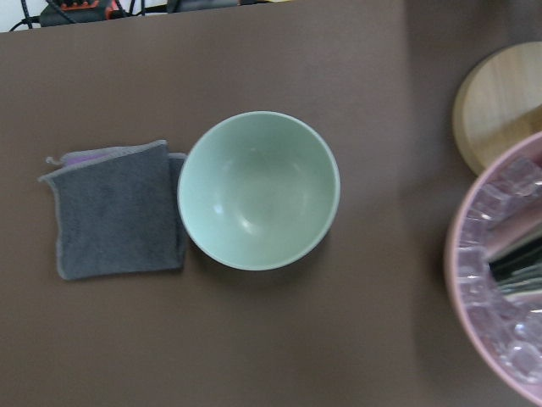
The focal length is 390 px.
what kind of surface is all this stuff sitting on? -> It's sitting on a plain, smooth brown surface that looks like a tabletop.
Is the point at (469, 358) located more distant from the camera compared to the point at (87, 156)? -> no
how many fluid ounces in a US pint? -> There are 16 US fluid ounces in a US pint.
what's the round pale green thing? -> It's an empty bowl, seen from above.
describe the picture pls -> A top-down view of a brown surface with a pale green bowl near the middle, folded grey cloth to its left, a round light-wood piece at the right edge, part of a pink-rimmed round object with clear segments at the lower right, and some dark items and cables along the top edge.
